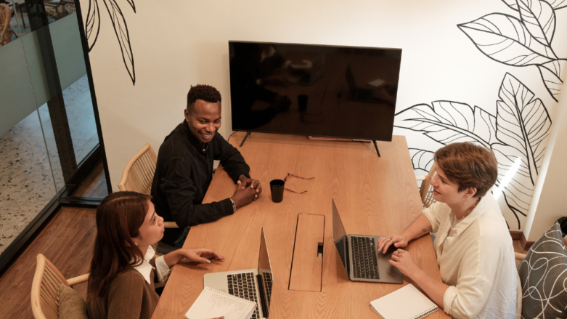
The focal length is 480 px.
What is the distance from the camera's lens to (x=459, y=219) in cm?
197

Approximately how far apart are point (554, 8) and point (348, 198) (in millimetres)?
1700

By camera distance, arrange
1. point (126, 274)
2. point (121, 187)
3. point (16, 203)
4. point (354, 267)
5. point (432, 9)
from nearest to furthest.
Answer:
point (126, 274) → point (354, 267) → point (121, 187) → point (432, 9) → point (16, 203)

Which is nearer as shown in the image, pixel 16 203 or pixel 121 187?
pixel 121 187

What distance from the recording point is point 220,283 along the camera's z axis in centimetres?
185

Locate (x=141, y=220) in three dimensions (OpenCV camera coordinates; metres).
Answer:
(-0.49, 0.21, 1.67)

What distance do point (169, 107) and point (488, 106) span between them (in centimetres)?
213

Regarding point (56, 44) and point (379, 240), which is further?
point (56, 44)

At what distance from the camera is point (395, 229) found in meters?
2.19

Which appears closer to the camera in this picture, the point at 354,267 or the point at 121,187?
the point at 354,267

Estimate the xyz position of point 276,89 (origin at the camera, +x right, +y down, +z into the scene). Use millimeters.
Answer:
(-44, -427, 2941)

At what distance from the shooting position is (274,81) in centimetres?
291

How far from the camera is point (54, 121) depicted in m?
3.67

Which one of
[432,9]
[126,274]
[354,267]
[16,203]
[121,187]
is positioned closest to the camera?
[126,274]

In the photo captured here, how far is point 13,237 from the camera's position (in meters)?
3.33

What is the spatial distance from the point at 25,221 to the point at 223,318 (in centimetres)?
247

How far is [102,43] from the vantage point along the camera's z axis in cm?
318

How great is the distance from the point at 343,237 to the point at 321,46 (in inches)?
49.4

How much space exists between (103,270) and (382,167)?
1.65 meters

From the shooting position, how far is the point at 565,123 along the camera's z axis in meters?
2.96

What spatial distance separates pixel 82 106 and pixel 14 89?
666 millimetres

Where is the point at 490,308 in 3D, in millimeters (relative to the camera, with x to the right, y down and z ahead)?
(818, 587, 1906)

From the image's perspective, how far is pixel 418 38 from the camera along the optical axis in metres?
2.95
